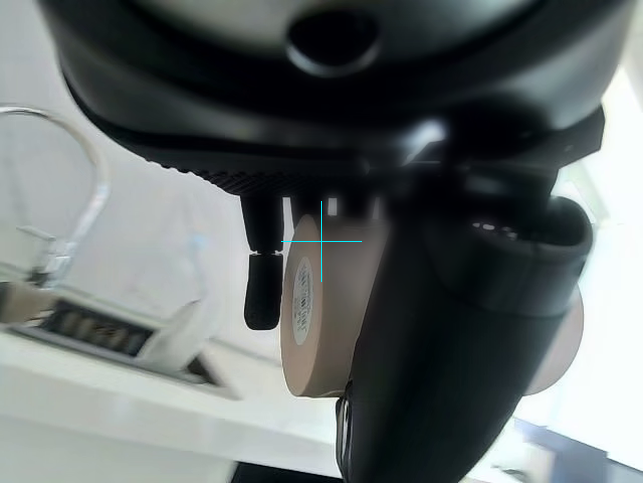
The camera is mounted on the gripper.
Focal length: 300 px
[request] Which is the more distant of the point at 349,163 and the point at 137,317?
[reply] the point at 137,317
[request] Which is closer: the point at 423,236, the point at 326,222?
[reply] the point at 423,236
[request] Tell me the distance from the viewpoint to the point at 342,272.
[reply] 89 millimeters
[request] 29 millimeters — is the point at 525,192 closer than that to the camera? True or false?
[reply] false
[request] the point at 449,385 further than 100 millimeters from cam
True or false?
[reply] false
